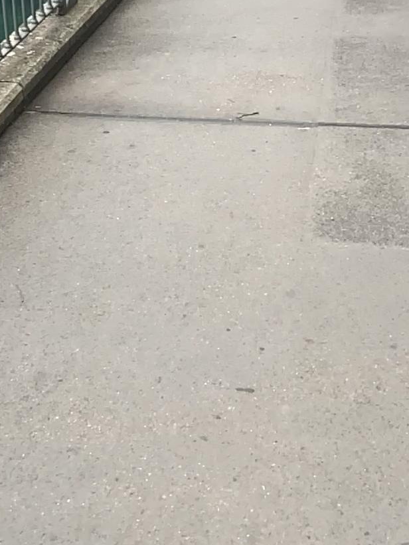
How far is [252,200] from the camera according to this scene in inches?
138

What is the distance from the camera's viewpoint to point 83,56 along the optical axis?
4794 mm

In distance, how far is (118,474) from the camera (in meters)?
2.36

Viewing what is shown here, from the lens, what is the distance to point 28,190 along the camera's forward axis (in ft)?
11.8

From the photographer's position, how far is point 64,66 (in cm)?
471

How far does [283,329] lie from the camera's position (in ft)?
9.31

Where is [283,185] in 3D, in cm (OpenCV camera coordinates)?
(27, -30, 361)

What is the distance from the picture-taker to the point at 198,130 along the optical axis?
4.04 m

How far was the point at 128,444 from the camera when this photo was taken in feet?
8.01

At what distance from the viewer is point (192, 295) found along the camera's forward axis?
2992mm
